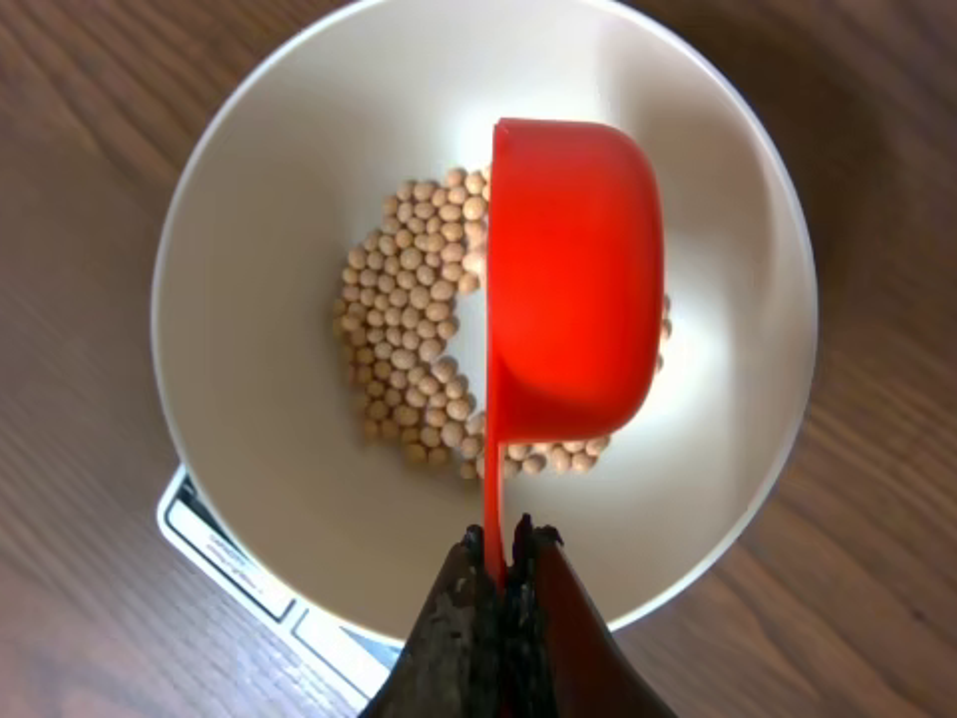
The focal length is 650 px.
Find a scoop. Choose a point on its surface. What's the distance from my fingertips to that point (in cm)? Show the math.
Where the fingertips would meet: at (485, 593), depth ≈ 9.5 cm
Scoop: at (575, 212), depth ≈ 9.1 cm
Forward = object depth - fingertip depth = 9.1 - 9.5 = -0.4 cm
Right of the fingertips ≈ 1.3 cm
Down from the fingertips ≈ -5.5 cm
Total distance = √(forward² + right² + down²) = √((-0.4)² + 1.3² + (-5.5)²) = 5.7 cm
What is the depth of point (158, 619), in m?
0.292
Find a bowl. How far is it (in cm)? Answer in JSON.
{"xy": [365, 108], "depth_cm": 19.1}
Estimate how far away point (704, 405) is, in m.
0.185
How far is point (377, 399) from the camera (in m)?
0.221
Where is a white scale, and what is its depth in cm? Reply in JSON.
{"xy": [347, 659], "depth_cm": 25.8}
